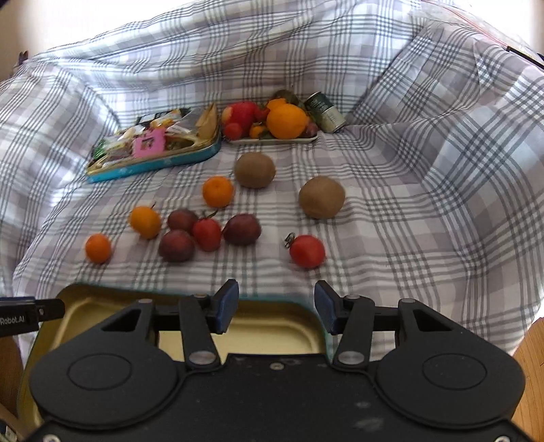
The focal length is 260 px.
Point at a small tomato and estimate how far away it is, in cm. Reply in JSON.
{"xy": [307, 251], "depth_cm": 24.9}
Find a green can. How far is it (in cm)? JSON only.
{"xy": [325, 116], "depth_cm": 51.1}
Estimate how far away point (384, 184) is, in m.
0.36
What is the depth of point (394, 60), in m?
0.41
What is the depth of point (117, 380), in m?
0.04
